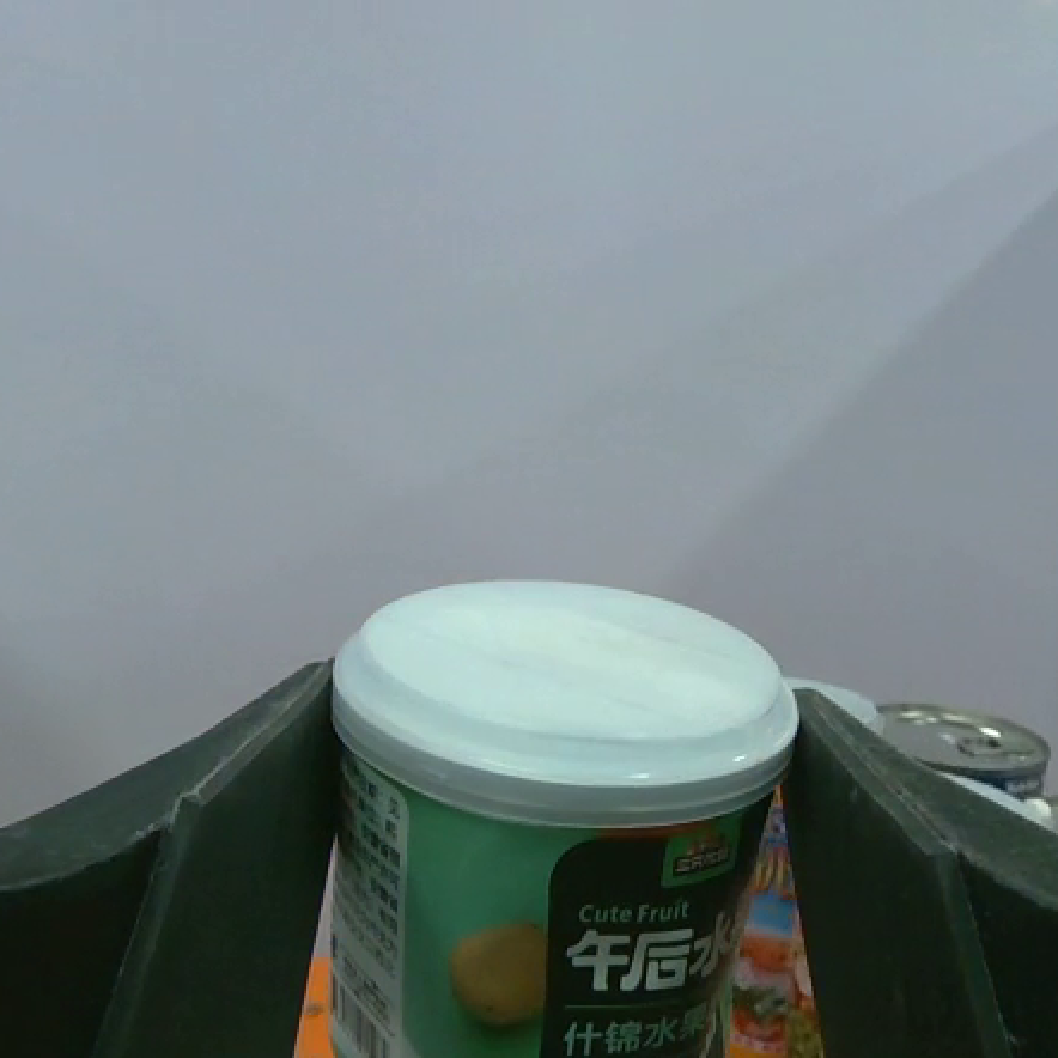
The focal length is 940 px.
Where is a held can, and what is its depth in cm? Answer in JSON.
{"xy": [558, 982], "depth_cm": 11.7}
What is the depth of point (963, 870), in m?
0.078
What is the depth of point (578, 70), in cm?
63.8
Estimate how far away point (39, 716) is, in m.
0.606
